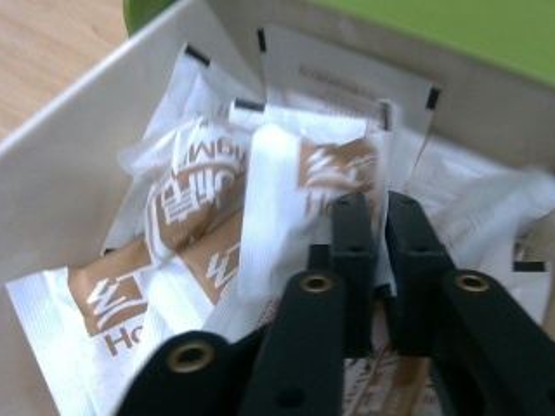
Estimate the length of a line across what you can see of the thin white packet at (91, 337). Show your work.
Physical span ≈ 2.9 cm
Endpoints: (34, 356), (143, 320)
Span in pixels = √((143 - 34)² + (356 - 320)²) = 115 px
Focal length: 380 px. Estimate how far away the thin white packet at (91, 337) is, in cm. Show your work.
Depth = focal length × physical span / span in pixels = 380 × 2.9 / 115 = 9.6 cm
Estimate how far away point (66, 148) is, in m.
0.090
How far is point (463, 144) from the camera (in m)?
0.134
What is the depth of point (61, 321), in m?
0.094
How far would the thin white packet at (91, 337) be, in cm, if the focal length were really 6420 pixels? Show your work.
Depth = focal length × physical span / span in pixels = 6420 × 2.9 / 115 = 161.9 cm
